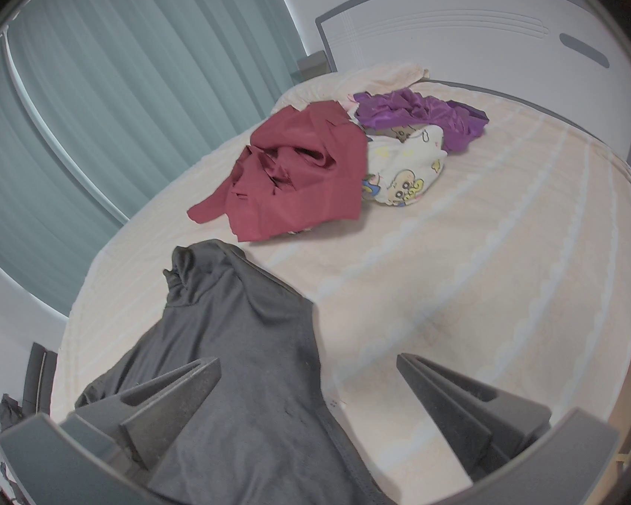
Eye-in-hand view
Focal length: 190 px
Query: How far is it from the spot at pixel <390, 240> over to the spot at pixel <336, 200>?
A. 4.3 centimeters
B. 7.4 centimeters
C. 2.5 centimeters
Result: B
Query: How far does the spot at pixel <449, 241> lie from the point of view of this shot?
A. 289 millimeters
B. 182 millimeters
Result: B
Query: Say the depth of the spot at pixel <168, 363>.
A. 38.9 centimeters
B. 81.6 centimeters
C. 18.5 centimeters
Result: C
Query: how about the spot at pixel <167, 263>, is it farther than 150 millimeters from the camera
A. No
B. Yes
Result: B
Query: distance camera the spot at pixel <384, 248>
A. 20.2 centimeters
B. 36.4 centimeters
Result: A
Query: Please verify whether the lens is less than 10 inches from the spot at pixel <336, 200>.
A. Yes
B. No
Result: A
